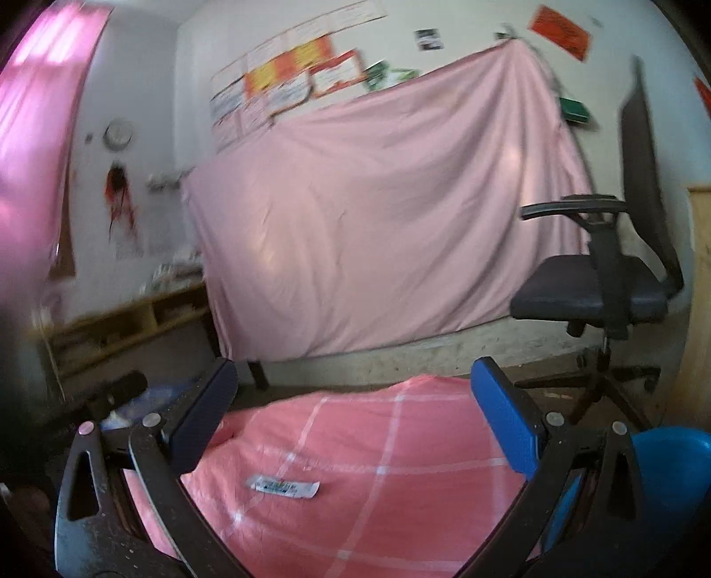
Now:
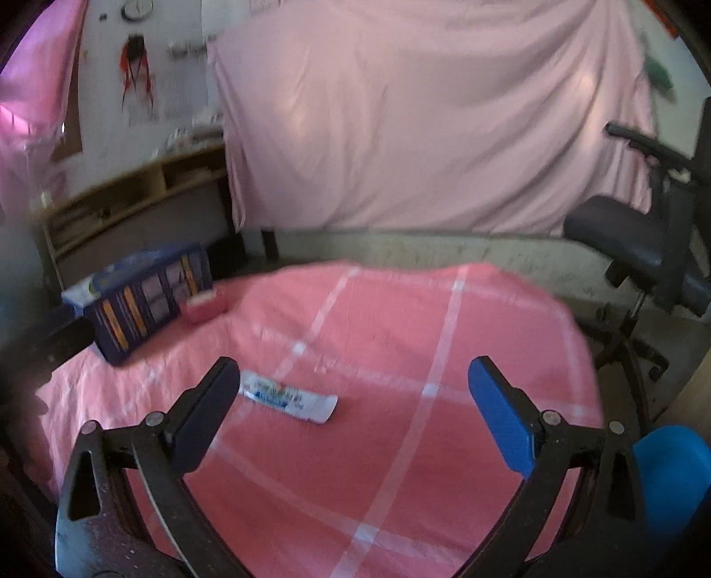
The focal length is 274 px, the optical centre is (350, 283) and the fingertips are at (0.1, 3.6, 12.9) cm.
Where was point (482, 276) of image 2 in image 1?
[420, 385]
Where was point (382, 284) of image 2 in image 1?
[345, 405]
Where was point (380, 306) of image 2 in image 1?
[345, 421]
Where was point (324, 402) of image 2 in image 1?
[311, 486]
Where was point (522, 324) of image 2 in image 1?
[451, 414]
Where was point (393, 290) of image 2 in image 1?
[353, 408]
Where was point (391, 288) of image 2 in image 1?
[352, 407]
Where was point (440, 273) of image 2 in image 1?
[390, 389]
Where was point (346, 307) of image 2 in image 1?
[321, 425]
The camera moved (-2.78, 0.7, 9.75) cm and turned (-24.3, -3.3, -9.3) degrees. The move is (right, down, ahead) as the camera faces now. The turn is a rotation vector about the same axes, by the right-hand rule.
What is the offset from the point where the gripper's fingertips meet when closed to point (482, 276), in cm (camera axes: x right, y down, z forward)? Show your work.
Match in image 1: (420, 385)
Lens distortion: too large to triangulate
Depth ≈ 22.8 cm
Right of the camera ≈ 12.0 cm
Down from the camera ≈ -0.7 cm
Offset = (right, down, depth) − fingertips = (12.0, -0.7, 22.8) − (0.1, 3.6, 12.9) = (11.9, -4.3, 9.9) cm
Is that point where the fingertips would close? no
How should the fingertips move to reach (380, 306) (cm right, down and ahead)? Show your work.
Match in image 1: (345, 421)
Lens distortion: too large to triangulate
Depth ≈ 22.4 cm
Right of the camera = (x − centre x) × depth / focal length = (380 − 350) × 22.4 / 274 = 2.5 cm
Down from the camera = (y − centre y) × depth / focal length = (306 − 283) × 22.4 / 274 = 1.9 cm
Offset = (right, down, depth) − fingertips = (2.5, 1.9, 22.4) − (0.1, 3.6, 12.9) = (2.4, -1.7, 9.5) cm
Is that point where the fingertips would close? no
